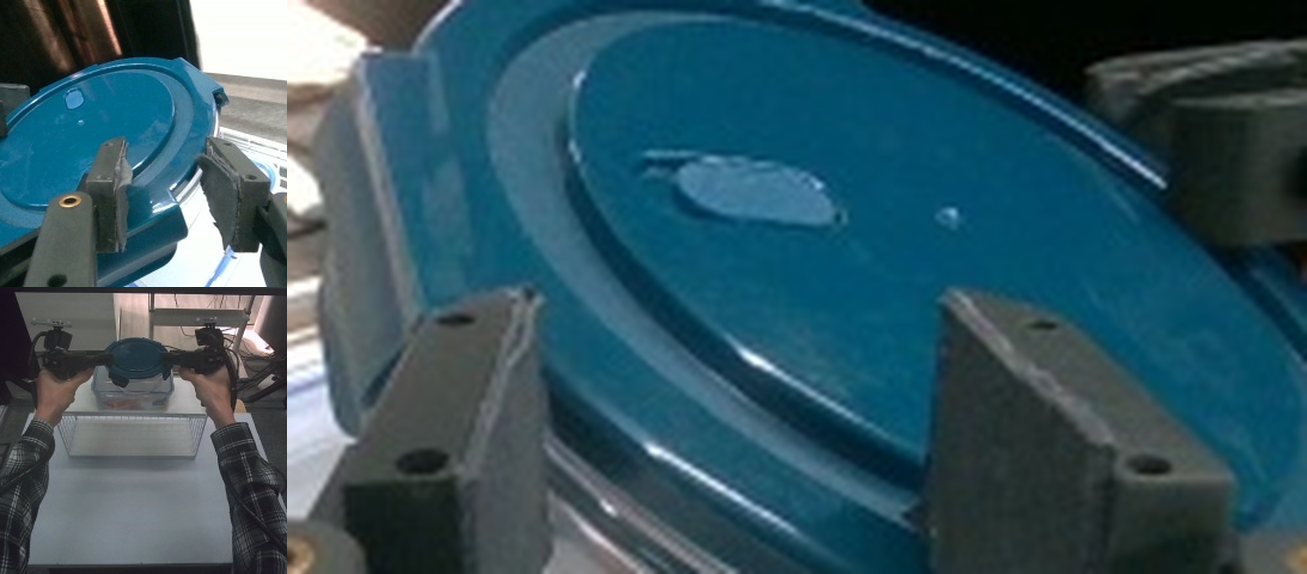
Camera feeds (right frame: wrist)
[request] Give an estimate of the distance between the lid @ (x=812, y=257) and the surface at (x=420, y=226).
[reply] 5.2 centimeters
[request] Give an estimate of the distance between the surface at (x=1184, y=524) and the surface at (x=447, y=555).
[reply] 4.9 centimeters
[request] Along the optical axis, what's the offset from the surface at (x=1184, y=524) to the lid @ (x=812, y=257)?
[reply] 7.2 centimeters
[request] How far is the surface at (x=447, y=555) from me, looking through this camera?
[reply] 7.2 centimeters
[request] From the camera, how far is the surface at (x=420, y=226)?
[reply] 11.8 centimeters
